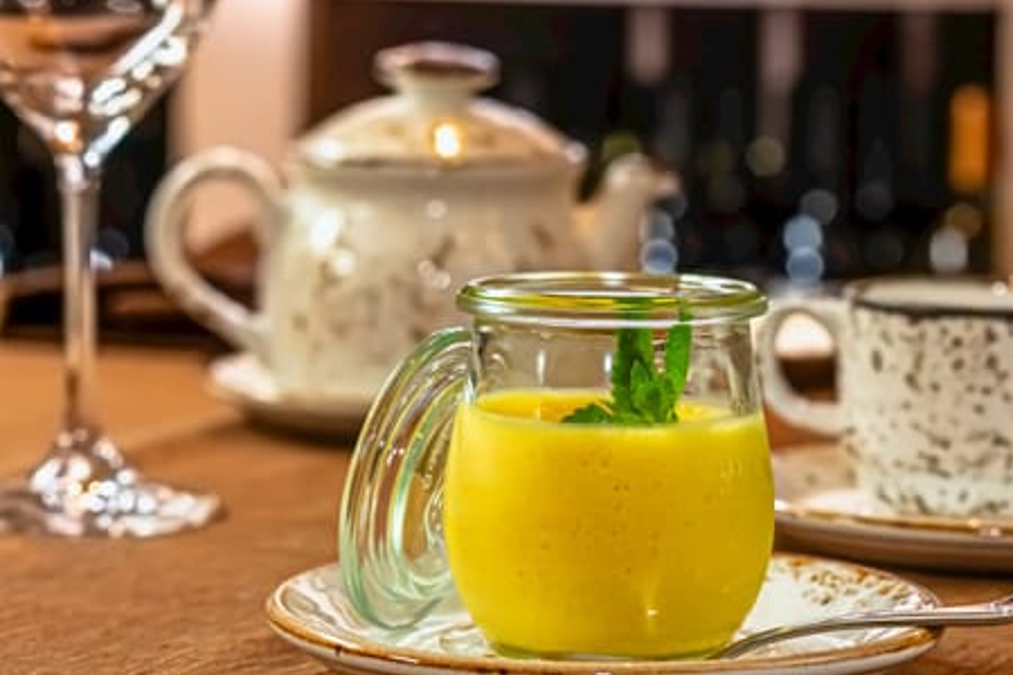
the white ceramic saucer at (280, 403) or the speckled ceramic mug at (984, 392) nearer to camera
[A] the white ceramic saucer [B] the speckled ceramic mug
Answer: B
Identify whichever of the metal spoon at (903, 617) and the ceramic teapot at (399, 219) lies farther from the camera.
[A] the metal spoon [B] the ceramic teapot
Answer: B
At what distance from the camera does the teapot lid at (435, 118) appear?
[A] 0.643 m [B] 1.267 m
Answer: B
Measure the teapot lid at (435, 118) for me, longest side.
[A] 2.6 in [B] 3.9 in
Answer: B
